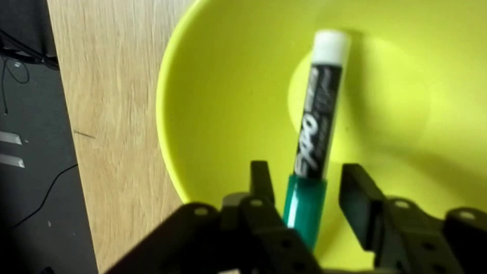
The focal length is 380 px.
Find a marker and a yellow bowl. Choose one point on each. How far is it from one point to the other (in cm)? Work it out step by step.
Marker: at (307, 184), depth ≈ 18.9 cm
Yellow bowl: at (447, 124), depth ≈ 18.7 cm
Offset across the image ≈ 7.5 cm
Depth offset = 18.9 - 18.7 = 0.2 cm
Distance = √(offset across the image² + depth offset²) = √(7.5² + 0.2²) = 7.5 cm
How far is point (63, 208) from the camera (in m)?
2.281
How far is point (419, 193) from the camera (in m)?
0.205
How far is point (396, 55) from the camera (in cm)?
19.5
